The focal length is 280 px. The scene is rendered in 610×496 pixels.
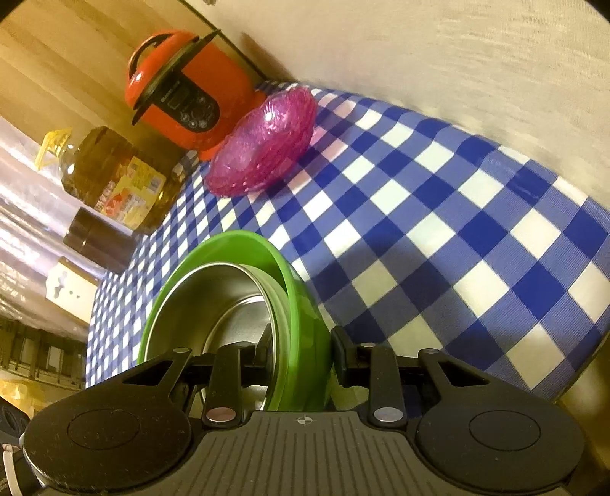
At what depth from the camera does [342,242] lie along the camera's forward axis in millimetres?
237

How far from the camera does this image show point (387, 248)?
0.207 m

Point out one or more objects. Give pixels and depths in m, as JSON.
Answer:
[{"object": "dark jar", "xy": [99, 240], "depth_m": 0.577}]

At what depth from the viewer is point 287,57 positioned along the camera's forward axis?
15.72 inches

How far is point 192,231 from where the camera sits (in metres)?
0.445

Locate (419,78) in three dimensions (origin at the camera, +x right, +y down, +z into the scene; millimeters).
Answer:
(105, -169, 204)

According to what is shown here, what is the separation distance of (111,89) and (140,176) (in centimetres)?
27.2

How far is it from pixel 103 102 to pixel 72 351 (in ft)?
7.361

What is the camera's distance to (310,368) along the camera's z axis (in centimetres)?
10.4

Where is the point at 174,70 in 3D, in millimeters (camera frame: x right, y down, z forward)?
(-217, -324, 361)

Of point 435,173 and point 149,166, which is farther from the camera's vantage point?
point 149,166

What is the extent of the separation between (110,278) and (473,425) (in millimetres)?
895

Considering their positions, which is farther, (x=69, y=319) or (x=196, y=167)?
(x=69, y=319)

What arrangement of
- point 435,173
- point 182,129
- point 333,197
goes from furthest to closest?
1. point 182,129
2. point 333,197
3. point 435,173

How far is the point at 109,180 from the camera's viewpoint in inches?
18.02

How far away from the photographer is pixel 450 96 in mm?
191

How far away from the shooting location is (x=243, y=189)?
306mm

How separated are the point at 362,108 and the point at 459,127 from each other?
0.135 metres
